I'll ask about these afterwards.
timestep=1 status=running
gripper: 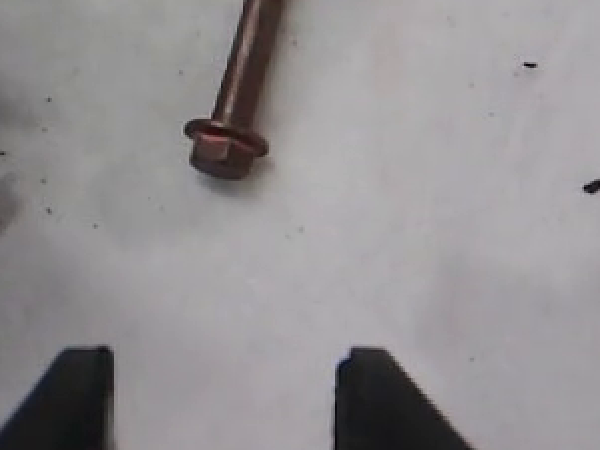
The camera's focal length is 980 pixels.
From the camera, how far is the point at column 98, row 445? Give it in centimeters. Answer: 10.0 cm
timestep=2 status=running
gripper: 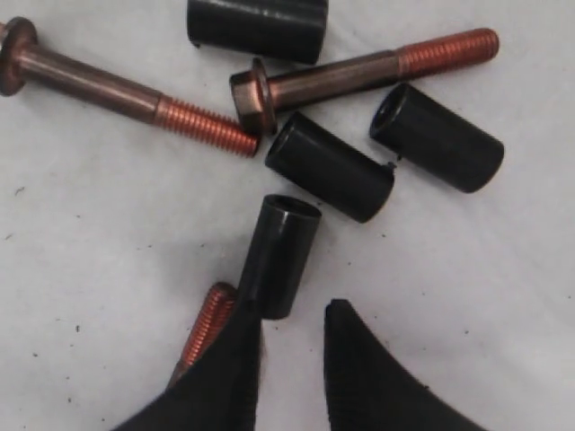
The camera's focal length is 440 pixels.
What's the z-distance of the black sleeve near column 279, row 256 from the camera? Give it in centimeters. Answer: 12.0 cm
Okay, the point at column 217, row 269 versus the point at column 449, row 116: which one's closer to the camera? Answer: the point at column 449, row 116
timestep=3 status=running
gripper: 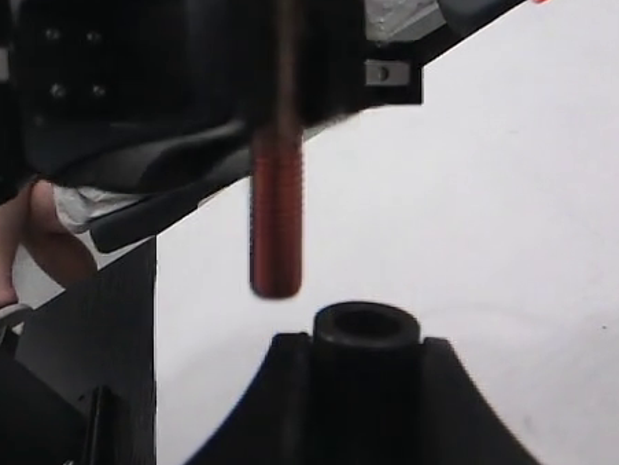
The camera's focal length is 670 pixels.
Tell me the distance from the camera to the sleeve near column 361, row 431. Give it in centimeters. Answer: 10.7 cm
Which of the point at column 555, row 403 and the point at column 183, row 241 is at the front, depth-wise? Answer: the point at column 555, row 403
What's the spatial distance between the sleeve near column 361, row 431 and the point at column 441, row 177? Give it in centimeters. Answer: 39.9 cm
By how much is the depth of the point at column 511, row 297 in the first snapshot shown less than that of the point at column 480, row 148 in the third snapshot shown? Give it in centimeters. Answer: 25.8 cm
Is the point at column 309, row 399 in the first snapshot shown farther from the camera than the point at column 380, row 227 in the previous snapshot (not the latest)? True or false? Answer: true
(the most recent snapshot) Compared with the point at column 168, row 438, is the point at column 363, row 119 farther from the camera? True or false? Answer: true
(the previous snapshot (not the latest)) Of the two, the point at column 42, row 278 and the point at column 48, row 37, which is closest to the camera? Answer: the point at column 48, row 37
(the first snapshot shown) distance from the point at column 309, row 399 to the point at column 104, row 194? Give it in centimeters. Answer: 6.9 cm
